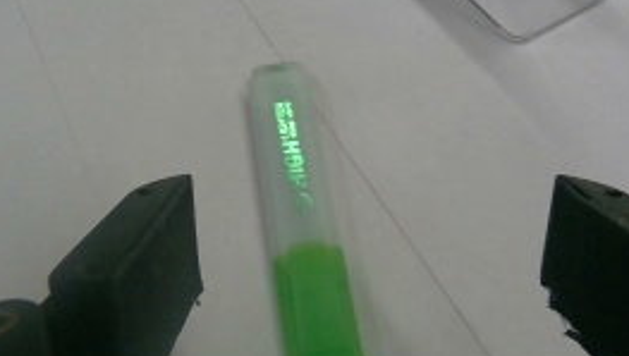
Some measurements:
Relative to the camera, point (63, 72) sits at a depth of 22.7 centimeters.
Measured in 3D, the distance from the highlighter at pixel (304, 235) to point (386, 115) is 6.6 centimeters.
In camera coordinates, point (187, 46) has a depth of 23.2 centimeters.
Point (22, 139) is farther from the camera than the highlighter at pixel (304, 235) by 3.7 centimeters.
